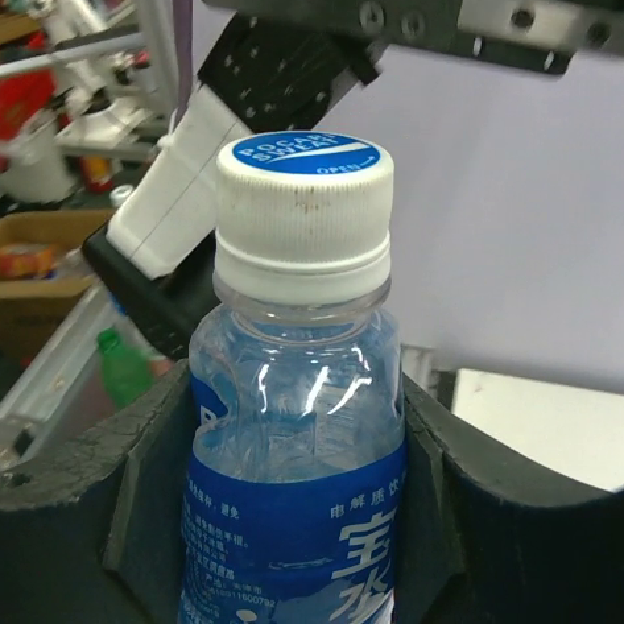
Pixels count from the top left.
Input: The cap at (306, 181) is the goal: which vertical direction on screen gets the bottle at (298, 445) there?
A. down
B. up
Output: B
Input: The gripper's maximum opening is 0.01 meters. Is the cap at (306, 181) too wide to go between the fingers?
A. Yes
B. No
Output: A
